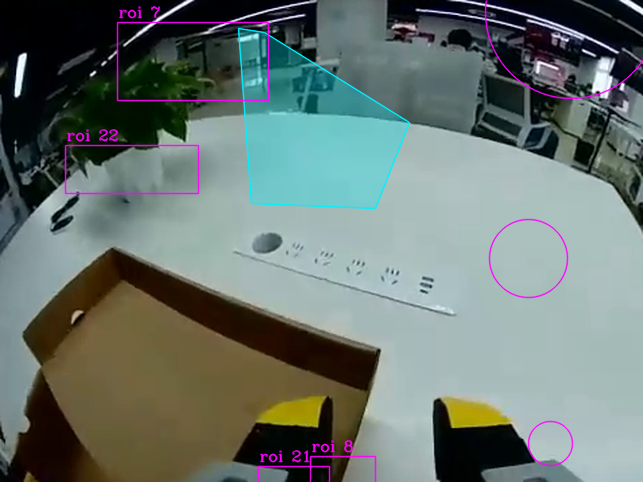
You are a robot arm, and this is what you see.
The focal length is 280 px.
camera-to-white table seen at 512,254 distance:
32.1 cm
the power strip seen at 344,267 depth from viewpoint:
33.4 cm
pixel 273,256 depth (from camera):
36.4 cm
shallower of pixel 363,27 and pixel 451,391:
pixel 451,391
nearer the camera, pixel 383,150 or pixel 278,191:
pixel 278,191
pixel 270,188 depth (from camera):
50.7 cm
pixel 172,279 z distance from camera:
21.1 cm
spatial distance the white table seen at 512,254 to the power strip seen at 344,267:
23.0 cm
